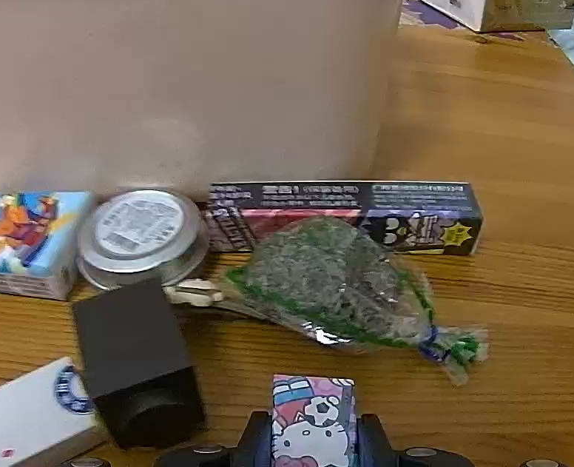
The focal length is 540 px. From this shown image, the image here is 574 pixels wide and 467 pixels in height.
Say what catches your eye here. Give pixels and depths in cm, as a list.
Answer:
- black box (137, 365): 15.1 cm
- long dark box (351, 217): 21.4 cm
- white card box (11, 436): 15.0 cm
- round tin (140, 240): 20.7 cm
- small Hello Kitty box (316, 462): 11.4 cm
- green-netted pouch (344, 291): 17.9 cm

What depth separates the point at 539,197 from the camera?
0.869ft

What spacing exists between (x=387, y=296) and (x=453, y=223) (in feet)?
0.175

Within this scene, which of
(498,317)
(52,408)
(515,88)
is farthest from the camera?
(515,88)

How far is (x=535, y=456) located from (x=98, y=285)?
170 millimetres

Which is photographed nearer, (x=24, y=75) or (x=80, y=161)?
(x=24, y=75)

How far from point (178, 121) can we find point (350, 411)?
0.436 feet

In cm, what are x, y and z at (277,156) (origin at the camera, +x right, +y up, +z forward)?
(-0.4, 3.1, 22.2)

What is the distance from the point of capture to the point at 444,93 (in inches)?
13.64

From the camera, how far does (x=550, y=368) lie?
0.609 ft

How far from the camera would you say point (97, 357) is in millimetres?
154

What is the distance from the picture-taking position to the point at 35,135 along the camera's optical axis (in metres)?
0.212

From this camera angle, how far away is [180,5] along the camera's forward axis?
174 mm

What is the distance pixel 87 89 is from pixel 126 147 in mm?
30

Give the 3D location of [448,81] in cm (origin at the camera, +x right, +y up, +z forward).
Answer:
(11.0, 10.7, 36.3)

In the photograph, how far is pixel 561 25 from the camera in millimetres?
474

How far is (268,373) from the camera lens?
0.186m

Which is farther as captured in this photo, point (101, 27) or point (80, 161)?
point (80, 161)
